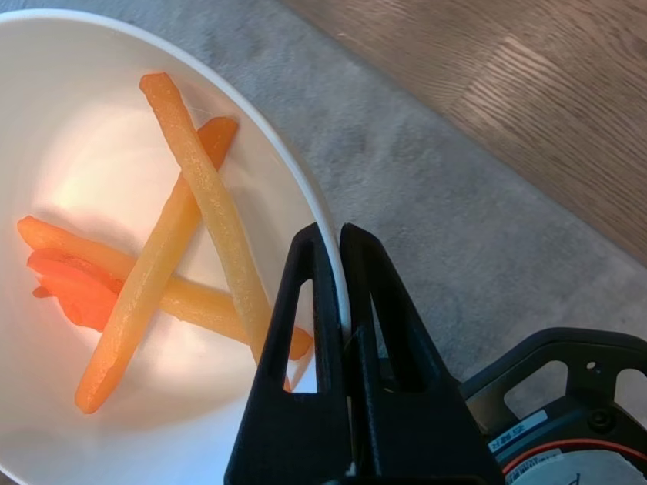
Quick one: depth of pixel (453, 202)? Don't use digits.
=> Seven hundred sixty-four millimetres
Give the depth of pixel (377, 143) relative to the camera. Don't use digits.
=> Seven hundred sixty-one millimetres
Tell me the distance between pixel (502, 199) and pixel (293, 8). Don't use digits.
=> Four hundred twenty millimetres
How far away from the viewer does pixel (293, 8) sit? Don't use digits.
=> Seven hundred thirty-two millimetres
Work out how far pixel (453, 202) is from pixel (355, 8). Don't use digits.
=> Three hundred nineteen millimetres
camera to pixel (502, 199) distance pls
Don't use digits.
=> Seven hundred fifty-seven millimetres
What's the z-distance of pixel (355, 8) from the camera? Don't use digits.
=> Seven hundred thirty millimetres
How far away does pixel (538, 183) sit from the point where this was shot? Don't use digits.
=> Seven hundred fifty millimetres
